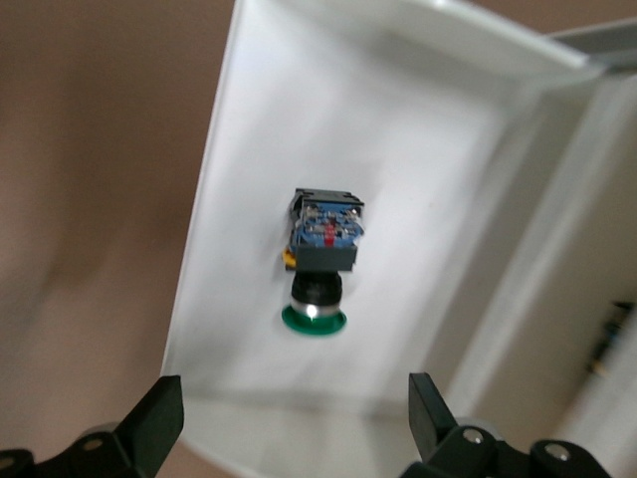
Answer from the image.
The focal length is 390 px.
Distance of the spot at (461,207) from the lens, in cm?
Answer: Roughly 25.5 centimeters.
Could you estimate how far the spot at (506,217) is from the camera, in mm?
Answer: Roughly 261 millimeters.
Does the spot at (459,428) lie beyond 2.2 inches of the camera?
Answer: Yep.
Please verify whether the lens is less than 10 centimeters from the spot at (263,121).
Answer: Nope.
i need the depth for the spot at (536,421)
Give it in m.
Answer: Roughly 0.243 meters.
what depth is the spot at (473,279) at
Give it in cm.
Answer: Roughly 27.6 centimeters.
